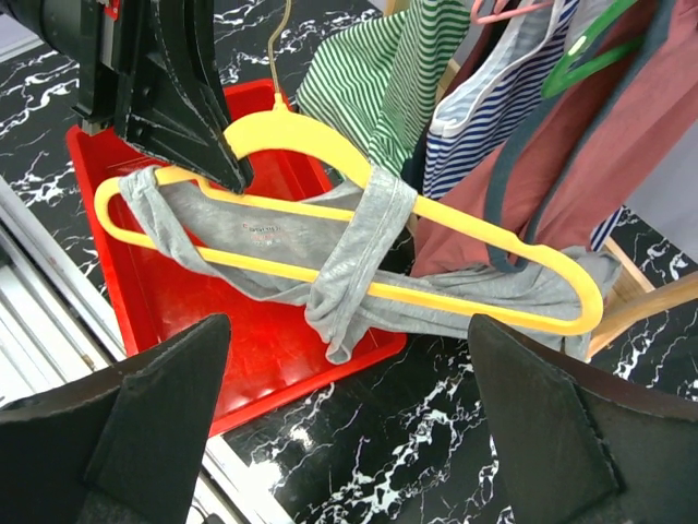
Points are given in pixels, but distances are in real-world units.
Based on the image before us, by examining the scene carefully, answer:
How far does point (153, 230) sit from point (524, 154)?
13.29 inches

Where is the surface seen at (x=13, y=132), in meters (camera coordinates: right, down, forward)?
(-0.502, -0.198, 0.624)

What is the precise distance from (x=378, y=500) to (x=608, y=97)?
0.473m

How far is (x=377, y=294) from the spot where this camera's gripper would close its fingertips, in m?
0.172

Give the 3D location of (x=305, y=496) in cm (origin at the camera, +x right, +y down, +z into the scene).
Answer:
(-5.5, 26.6, 49.3)

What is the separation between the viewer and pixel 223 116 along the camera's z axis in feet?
0.904

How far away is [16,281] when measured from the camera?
1.781 ft

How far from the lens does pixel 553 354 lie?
0.327 feet

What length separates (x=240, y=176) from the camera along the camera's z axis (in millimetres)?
288

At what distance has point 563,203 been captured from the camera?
0.461 metres

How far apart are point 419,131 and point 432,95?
0.063 metres

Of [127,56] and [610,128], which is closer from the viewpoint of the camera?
[127,56]

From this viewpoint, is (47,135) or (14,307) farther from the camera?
(47,135)

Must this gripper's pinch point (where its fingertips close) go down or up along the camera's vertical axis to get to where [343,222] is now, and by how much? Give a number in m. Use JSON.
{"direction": "up", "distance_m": 0.050}

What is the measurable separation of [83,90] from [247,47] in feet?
1.896

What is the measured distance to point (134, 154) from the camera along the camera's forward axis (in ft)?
2.008

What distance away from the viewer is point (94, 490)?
2.78 inches

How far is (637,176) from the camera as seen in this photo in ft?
1.694

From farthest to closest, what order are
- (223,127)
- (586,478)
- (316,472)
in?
(316,472)
(223,127)
(586,478)

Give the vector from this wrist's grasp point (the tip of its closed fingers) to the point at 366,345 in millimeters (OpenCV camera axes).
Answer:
(20, 84, 410)

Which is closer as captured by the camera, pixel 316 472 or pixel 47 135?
pixel 316 472

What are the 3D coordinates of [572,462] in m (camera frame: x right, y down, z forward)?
(0.041, 0.036, 0.079)

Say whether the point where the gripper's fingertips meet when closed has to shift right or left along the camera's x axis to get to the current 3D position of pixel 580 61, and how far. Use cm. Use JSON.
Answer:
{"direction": "right", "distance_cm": 14.3}

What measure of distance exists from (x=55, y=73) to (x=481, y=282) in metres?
0.725

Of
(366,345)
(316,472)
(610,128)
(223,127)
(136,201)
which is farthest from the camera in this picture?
(366,345)

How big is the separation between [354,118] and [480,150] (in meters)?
0.278

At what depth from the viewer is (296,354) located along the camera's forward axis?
1.804 ft
